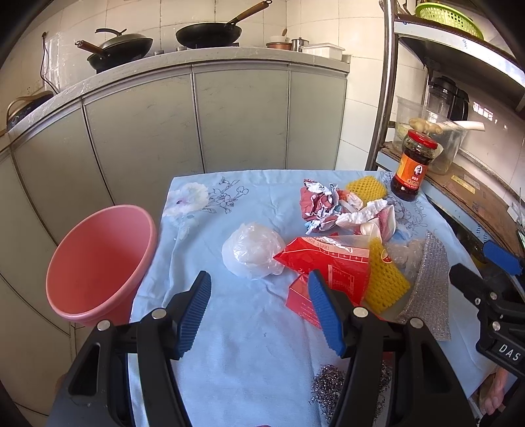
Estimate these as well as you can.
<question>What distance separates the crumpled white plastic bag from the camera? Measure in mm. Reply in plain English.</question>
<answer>Approximately 187mm.</answer>
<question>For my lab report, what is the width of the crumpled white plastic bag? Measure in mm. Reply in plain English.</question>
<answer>Roughly 58mm.</answer>
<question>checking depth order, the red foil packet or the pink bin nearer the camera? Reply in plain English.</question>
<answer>Pretty sure it's the red foil packet.</answer>
